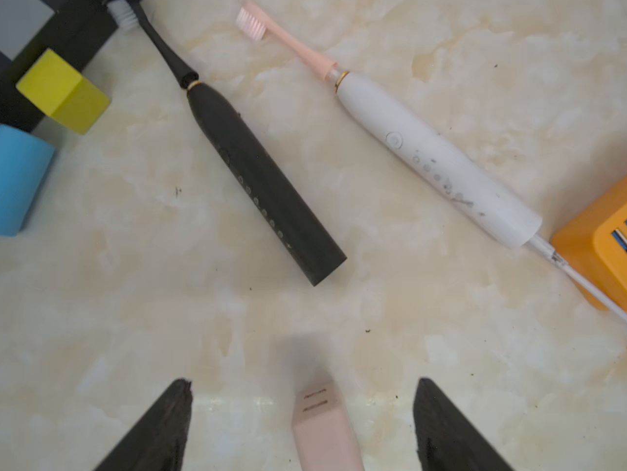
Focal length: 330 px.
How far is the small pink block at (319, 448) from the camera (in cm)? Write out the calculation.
Actual span ~ 2.7 cm
Endpoints: (297, 455), (356, 439)
Span in the image = sqrt((356 - 297)**2 + (455 - 439)**2) = 61 px
Depth = focal length * actual span / span in the image = 330 * 2.7 / 61 = 14.6 cm
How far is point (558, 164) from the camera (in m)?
0.20
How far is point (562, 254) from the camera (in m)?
0.19
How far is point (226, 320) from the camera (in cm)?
19.4
